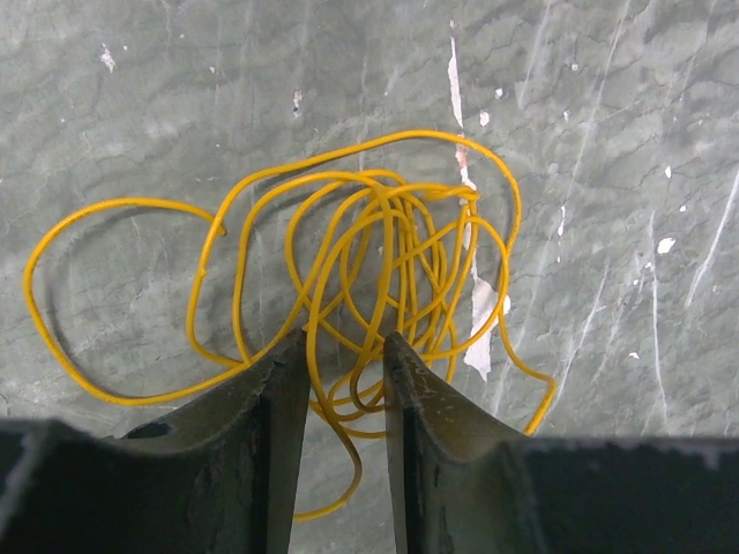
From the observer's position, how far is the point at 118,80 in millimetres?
121

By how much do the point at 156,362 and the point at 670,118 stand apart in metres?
0.192

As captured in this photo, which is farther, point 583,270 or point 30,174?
point 583,270

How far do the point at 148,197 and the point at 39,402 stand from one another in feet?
0.213

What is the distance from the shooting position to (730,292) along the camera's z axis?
0.215m

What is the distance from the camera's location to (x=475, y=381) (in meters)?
0.182

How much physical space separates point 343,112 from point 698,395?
0.674 ft

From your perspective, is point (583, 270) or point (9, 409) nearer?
point (9, 409)

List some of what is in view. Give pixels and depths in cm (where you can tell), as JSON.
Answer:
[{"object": "yellow cable", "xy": [381, 214]}, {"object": "table", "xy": [109, 94], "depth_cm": 12.2}]

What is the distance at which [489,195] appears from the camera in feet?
0.536

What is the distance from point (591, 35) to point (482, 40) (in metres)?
0.040

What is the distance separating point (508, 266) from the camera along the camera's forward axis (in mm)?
171

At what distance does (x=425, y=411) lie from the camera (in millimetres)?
85

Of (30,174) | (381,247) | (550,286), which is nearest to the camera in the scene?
(30,174)

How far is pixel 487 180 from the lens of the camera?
6.36 inches

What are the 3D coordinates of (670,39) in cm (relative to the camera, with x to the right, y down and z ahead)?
(10.3, -8.1, 17.0)

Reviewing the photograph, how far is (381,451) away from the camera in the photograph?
179mm

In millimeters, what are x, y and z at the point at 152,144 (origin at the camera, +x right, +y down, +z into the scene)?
(-56, -34, 128)
